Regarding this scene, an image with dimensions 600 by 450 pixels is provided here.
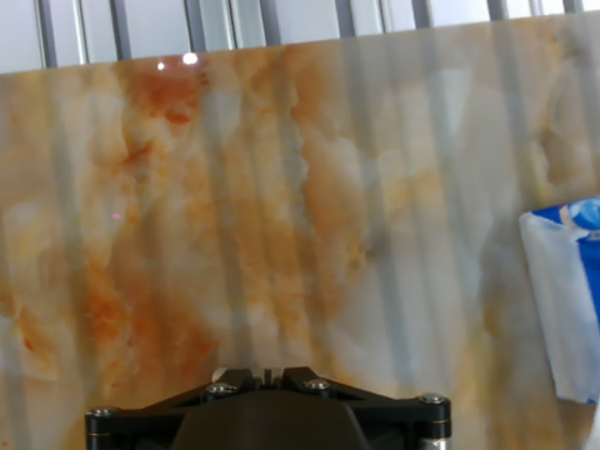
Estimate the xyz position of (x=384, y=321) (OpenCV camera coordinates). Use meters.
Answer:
(0.044, 0.051, 0.297)

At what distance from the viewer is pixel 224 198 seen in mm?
298

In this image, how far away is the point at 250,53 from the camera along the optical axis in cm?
30.3

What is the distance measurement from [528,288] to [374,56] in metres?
0.146

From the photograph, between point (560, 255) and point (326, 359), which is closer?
point (560, 255)

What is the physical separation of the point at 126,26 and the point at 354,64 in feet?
0.407

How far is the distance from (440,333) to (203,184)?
0.482 ft

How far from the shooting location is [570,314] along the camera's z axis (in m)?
0.272

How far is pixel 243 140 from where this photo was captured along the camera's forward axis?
0.985 feet

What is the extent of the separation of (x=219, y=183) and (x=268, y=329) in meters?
0.081

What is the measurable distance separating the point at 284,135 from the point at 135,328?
12.8 centimetres

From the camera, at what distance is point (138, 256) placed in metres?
0.294

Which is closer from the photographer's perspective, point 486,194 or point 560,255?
point 560,255

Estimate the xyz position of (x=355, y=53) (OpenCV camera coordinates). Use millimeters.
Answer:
(30, -92, 306)

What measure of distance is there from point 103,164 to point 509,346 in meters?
0.233

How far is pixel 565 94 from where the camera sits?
308 millimetres

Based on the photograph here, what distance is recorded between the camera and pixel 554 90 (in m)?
0.308

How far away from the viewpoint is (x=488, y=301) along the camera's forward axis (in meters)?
0.300

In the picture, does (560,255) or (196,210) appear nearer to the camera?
(560,255)

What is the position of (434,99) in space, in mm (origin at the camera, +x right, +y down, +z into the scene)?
(71, -67, 306)

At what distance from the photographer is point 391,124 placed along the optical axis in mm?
304
